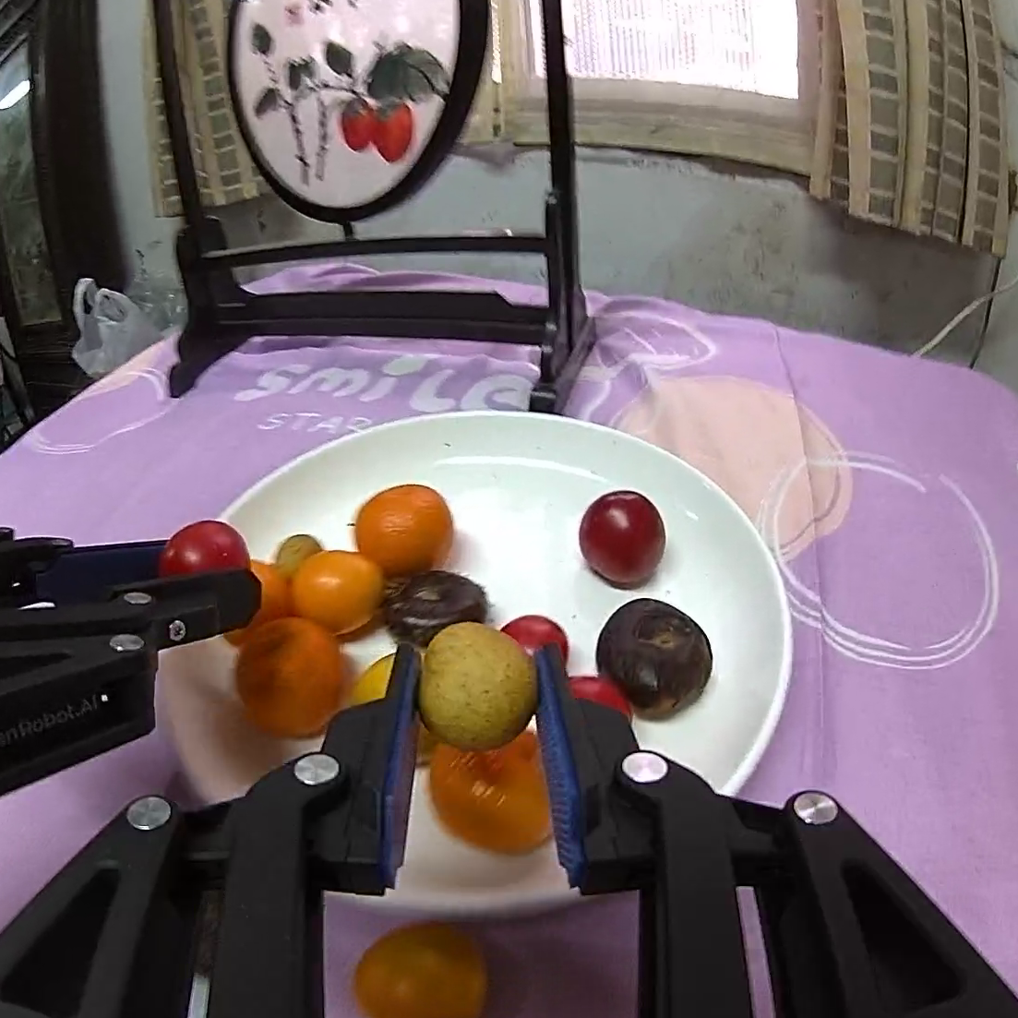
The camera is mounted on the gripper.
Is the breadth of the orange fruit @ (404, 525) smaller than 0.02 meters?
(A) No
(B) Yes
(A)
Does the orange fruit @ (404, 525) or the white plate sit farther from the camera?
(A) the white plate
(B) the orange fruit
(A)
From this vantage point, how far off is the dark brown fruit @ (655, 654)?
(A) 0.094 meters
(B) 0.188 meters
(B)
